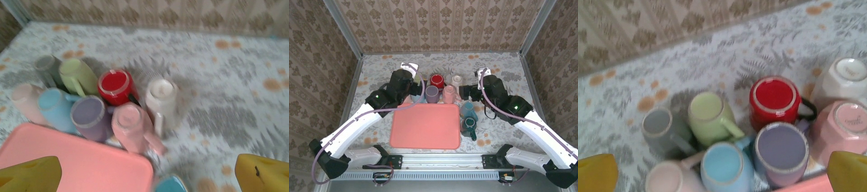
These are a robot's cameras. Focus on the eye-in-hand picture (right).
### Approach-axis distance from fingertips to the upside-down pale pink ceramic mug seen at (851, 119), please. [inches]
It's 6.5 inches.

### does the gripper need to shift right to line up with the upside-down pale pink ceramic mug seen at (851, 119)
yes

